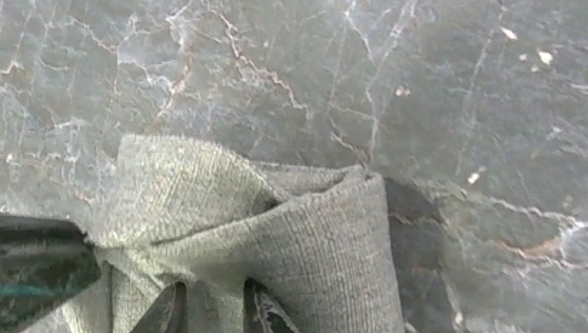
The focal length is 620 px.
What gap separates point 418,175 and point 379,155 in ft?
0.039

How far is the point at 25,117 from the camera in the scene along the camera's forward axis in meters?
0.238

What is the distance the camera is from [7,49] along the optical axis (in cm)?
24.9

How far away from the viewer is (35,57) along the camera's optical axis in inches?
9.49

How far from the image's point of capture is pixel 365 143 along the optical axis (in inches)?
6.85

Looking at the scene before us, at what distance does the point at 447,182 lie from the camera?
162mm

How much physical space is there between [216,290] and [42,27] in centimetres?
14.9

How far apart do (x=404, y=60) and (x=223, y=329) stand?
0.086m

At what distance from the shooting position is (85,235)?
13.4 centimetres

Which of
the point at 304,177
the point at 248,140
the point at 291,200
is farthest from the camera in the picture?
the point at 248,140

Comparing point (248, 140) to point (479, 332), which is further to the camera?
point (248, 140)

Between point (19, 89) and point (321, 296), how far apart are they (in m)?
0.168

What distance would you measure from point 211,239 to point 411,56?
7.6 centimetres

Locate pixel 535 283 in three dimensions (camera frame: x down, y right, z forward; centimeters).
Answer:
(2.8, 5.6, 14.9)

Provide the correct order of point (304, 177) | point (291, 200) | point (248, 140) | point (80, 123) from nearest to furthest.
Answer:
point (291, 200) < point (304, 177) < point (248, 140) < point (80, 123)

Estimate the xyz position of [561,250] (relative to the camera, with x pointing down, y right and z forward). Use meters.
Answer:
(0.020, 0.061, 0.148)

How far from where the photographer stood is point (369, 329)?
14.2 centimetres

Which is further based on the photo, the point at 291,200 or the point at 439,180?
the point at 439,180

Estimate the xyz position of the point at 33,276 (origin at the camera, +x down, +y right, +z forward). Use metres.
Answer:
(0.023, -0.054, 0.121)

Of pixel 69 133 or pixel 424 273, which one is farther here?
pixel 69 133

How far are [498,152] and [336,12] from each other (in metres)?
0.062

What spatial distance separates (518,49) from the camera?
0.161 metres

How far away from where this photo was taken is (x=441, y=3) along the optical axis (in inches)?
6.78
